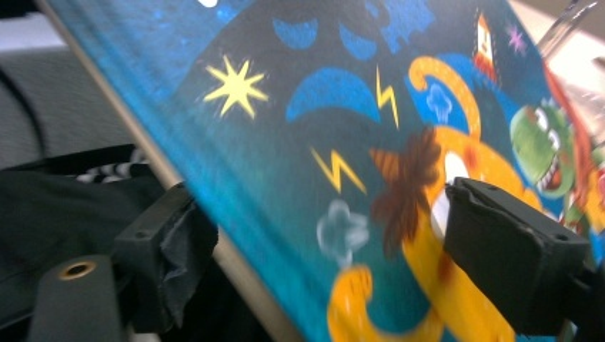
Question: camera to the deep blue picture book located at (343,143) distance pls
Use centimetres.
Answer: approx. 11.7 cm

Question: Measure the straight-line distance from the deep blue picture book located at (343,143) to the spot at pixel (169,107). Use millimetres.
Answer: approx. 62 mm

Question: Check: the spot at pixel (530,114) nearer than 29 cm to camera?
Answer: yes

